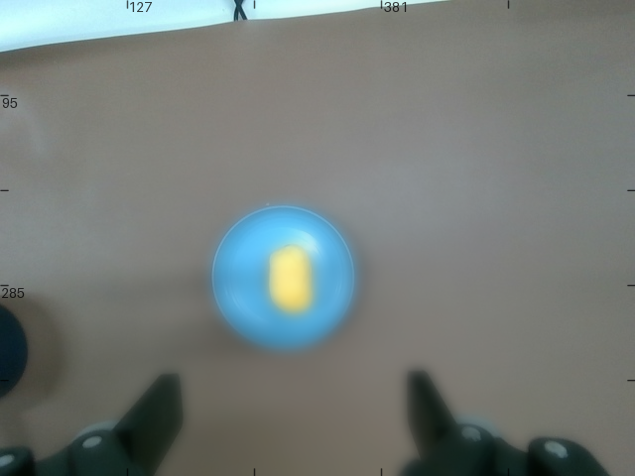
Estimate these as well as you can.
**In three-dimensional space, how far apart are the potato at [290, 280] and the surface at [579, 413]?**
45.5 centimeters.

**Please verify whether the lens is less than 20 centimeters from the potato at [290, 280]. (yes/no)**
No.

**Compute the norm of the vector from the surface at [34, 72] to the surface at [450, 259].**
66.4 centimeters.

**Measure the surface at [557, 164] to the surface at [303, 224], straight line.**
37.0 centimeters.

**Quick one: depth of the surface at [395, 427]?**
54.9 centimeters.

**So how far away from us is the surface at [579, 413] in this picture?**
54.2 centimeters.

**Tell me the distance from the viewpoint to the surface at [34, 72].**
55.7 centimeters.

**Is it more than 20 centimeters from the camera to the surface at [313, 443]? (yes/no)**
Yes.

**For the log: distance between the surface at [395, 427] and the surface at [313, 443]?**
12.1 centimeters.

